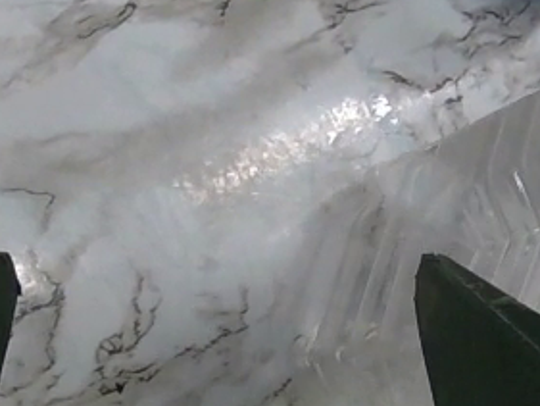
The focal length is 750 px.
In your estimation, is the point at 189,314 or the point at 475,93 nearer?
the point at 189,314

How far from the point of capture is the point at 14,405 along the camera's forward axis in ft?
0.689

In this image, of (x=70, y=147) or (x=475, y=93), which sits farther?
(x=475, y=93)

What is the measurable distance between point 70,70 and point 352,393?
0.133 m

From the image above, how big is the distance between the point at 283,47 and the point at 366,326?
9.5 cm

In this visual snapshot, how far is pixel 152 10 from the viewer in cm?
24.0

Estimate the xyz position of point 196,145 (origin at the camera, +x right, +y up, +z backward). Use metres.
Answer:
(-0.023, 0.018, -0.236)

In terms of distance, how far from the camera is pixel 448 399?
5.19 inches

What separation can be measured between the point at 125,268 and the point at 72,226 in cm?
2.0

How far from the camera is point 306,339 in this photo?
235 millimetres

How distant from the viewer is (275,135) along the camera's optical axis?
243mm

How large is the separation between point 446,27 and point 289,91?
0.065 m

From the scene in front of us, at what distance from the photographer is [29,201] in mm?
220

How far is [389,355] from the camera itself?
24.0 cm

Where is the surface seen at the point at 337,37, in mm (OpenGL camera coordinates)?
(23, 56, -255)

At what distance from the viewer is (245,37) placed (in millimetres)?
246

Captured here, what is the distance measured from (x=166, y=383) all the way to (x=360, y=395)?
6.1 centimetres

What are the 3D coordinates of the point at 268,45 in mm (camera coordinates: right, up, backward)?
(-1, 52, -248)

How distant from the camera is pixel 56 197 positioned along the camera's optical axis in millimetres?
222

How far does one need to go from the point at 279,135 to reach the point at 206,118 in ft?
0.080
